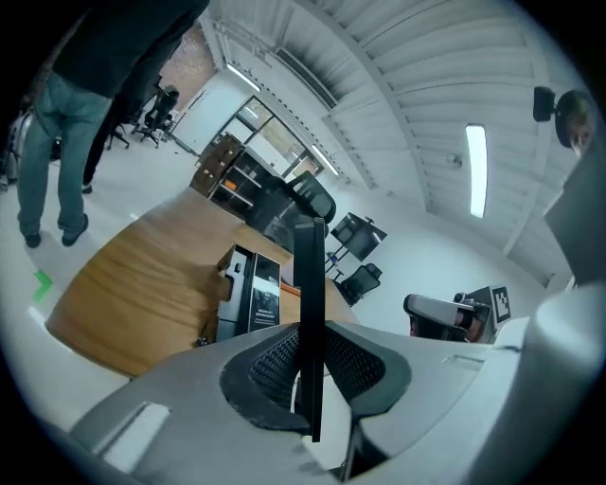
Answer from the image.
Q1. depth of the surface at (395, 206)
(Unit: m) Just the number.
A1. 2.803

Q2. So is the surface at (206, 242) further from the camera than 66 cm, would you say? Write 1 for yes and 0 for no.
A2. 0

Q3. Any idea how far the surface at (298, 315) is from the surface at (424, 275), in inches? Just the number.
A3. 96.4

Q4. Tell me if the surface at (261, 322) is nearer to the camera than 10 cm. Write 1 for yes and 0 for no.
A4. 0

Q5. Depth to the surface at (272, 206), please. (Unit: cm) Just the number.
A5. 67.9

